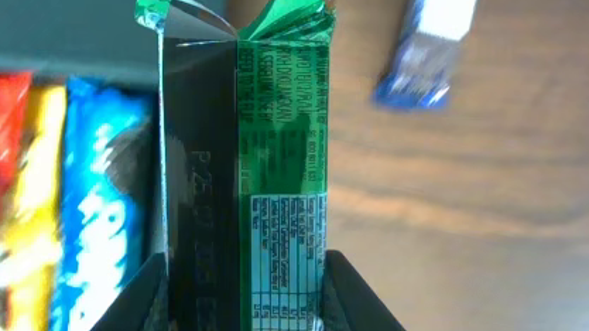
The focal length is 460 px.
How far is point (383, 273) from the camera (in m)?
0.280
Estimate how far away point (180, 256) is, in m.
0.083
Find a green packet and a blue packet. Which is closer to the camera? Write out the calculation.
Green packet: at (245, 78), depth ≈ 8.0 cm
Blue packet: at (106, 173), depth ≈ 23.3 cm
Compare the depths: 8.0 < 23.3
Closer to the camera: green packet
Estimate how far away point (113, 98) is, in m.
0.234
